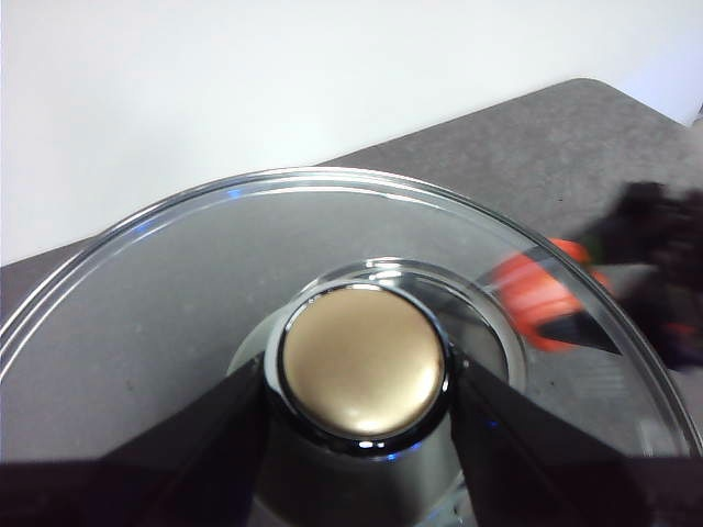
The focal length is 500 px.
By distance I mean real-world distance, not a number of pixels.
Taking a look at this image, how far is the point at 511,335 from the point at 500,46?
0.897 metres

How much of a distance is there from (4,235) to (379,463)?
783mm

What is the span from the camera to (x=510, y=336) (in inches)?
8.12

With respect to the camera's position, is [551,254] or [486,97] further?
[486,97]

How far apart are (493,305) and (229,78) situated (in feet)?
2.106

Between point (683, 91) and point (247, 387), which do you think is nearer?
point (247, 387)

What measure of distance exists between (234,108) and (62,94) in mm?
227

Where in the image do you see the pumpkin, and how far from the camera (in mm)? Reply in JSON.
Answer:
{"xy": [539, 307], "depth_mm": 202}

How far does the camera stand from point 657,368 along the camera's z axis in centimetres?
17.4

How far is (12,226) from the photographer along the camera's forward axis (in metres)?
0.703

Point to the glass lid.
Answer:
[186,275]

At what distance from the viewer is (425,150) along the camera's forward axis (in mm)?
958

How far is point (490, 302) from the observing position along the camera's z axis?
0.671 ft

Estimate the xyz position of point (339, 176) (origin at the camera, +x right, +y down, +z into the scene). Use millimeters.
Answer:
(-8, -36, 201)

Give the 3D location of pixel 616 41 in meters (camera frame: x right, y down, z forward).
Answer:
(0.569, -0.494, 1.108)

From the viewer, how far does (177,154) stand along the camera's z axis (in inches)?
29.94

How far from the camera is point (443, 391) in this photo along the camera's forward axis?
108 mm

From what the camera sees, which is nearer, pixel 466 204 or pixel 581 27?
pixel 466 204

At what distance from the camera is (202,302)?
7.59 inches
